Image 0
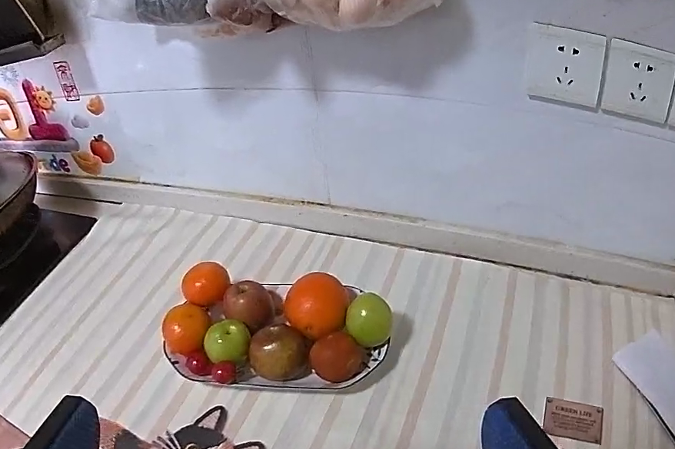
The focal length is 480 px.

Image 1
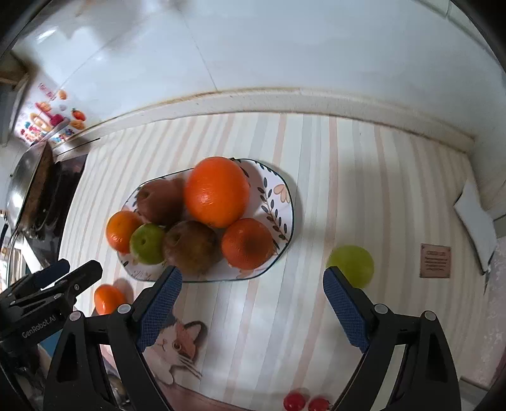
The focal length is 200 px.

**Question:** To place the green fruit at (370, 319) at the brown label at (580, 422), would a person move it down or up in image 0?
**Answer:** down

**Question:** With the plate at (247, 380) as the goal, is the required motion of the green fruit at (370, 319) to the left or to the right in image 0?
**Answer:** left

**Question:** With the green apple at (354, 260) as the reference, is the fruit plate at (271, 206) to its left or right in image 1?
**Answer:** left

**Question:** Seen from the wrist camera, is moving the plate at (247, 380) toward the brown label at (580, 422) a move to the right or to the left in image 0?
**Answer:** right

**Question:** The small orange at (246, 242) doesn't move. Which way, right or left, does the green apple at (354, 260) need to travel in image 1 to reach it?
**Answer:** left

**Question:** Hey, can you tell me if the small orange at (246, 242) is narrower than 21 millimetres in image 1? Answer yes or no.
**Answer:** no

